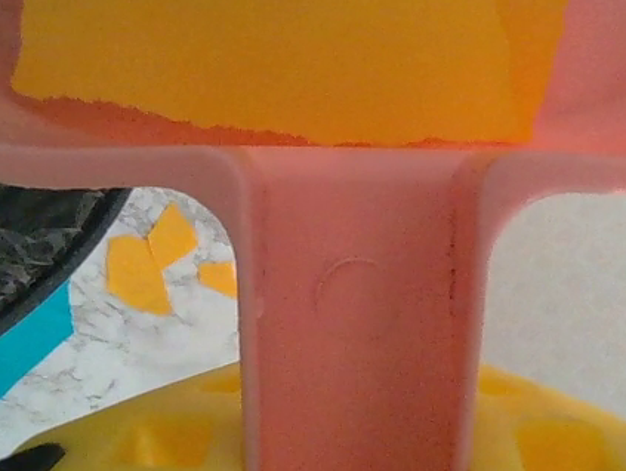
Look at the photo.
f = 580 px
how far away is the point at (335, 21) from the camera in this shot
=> 3 inches
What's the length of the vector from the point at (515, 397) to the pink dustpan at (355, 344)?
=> 1 inch
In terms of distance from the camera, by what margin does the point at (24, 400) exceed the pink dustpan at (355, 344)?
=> 13 inches
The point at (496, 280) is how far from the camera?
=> 35 inches
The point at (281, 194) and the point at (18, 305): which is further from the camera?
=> The point at (18, 305)
